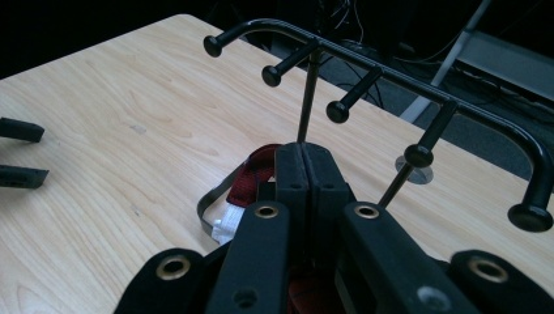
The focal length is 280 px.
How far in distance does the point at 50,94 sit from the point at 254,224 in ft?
1.579

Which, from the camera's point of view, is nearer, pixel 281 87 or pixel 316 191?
pixel 316 191

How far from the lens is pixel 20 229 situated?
27.9 centimetres

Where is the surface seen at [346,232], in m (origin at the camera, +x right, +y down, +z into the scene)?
(0.018, 0.019, 0.071)

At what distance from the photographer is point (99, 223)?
0.952 ft

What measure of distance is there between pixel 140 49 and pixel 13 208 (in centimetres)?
32.6

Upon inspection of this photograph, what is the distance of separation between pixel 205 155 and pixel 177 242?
0.117m

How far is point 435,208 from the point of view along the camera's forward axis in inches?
13.11

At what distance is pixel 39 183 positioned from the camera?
0.307 meters

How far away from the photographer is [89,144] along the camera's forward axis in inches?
14.00

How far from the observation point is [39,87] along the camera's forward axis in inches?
16.47

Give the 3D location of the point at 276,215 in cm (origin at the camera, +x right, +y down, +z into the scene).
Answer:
(0.0, 1.5, 7.3)

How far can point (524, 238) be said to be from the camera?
31.8 cm

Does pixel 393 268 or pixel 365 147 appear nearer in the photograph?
pixel 393 268

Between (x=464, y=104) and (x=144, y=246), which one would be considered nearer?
(x=464, y=104)

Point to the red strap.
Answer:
[254, 175]

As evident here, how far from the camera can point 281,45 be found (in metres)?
1.681

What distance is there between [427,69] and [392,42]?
15.12 inches
